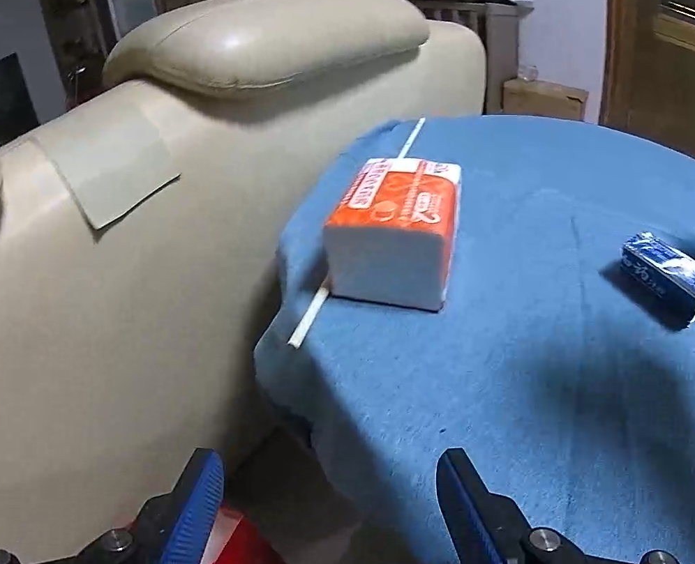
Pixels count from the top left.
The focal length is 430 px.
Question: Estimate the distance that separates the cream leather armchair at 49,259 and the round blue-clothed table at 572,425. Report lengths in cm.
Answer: Approx. 42.5cm

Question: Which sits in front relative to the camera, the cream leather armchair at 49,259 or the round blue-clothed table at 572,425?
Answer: The round blue-clothed table

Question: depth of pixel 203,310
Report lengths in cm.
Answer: Approx. 47.9cm

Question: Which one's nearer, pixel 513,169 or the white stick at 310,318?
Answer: The white stick at 310,318

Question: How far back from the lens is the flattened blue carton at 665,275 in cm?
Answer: Approx. 29.2cm

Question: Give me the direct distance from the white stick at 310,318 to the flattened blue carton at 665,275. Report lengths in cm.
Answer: Approx. 30.4cm

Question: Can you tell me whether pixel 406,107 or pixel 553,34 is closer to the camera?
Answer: Pixel 406,107

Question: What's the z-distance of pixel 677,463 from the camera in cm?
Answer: Approx. 19.9cm

